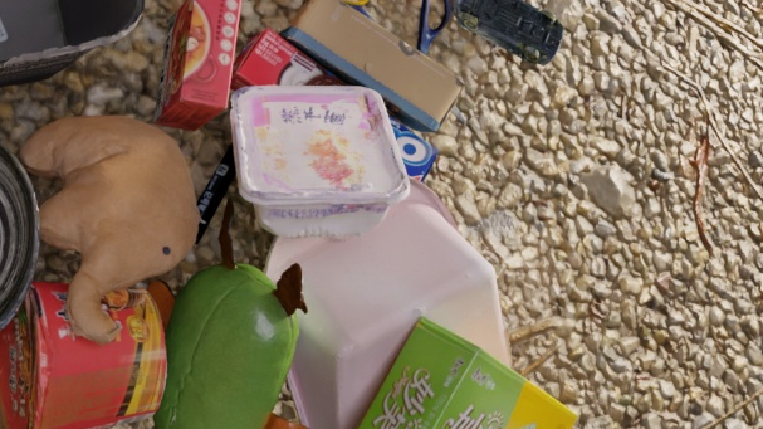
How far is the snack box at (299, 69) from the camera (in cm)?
108.4
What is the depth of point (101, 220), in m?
0.894
